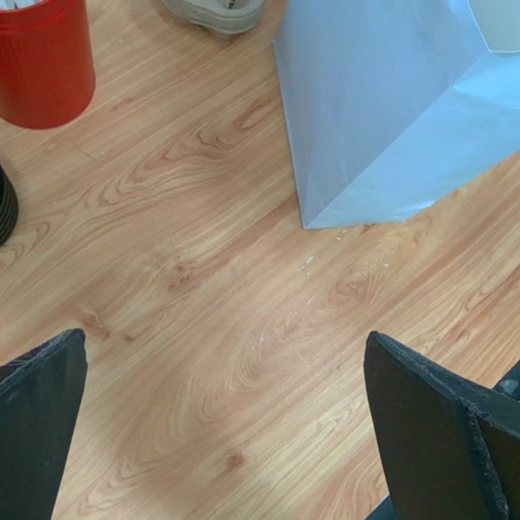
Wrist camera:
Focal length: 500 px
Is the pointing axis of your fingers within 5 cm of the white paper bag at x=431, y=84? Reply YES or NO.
NO.
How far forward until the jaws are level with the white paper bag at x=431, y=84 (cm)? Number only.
17.7
